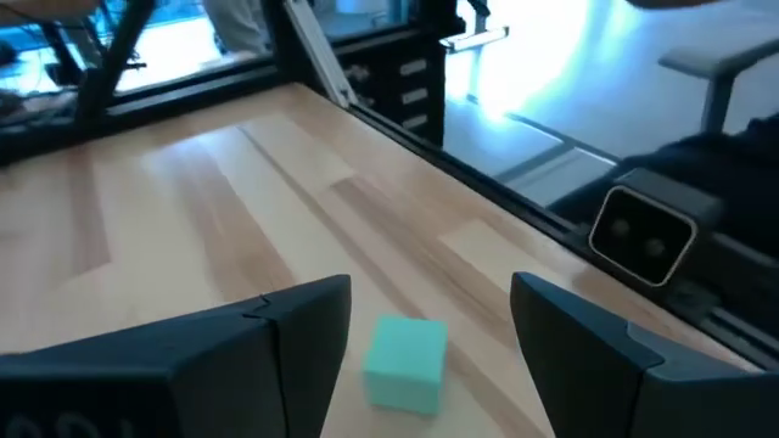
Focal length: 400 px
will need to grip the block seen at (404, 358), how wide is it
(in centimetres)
~2.9 centimetres
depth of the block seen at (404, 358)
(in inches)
~5.8 inches
